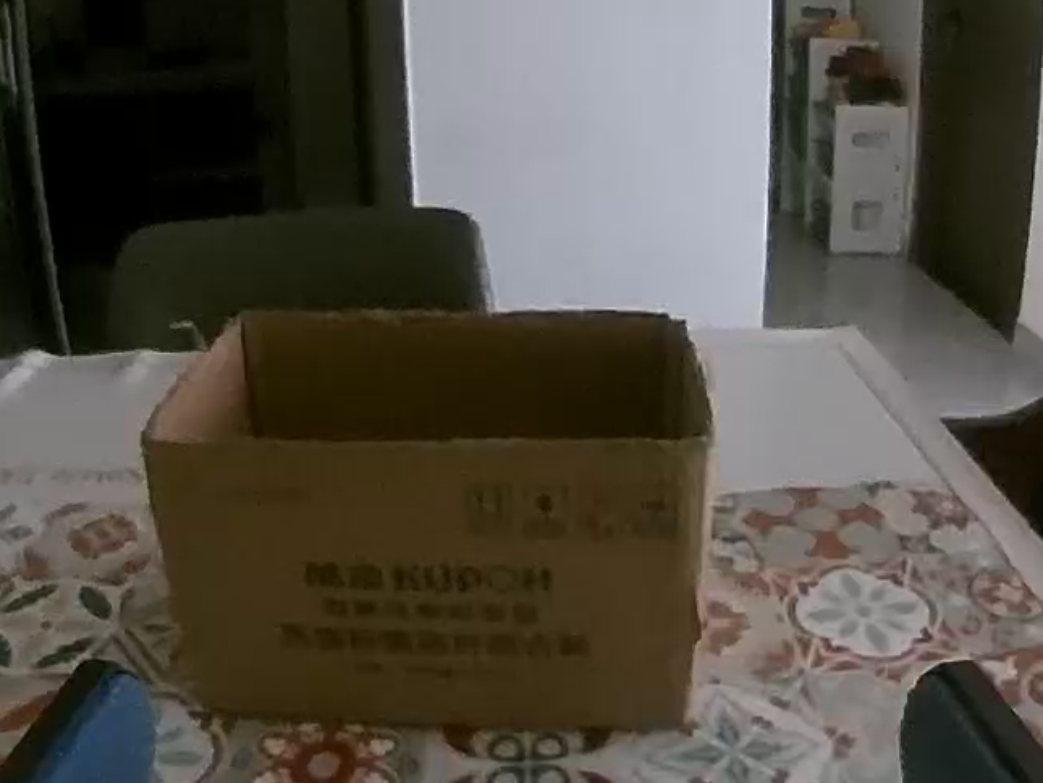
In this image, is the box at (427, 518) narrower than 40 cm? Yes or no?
Yes
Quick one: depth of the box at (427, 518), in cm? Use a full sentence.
The box at (427, 518) is at a depth of 39.1 cm.
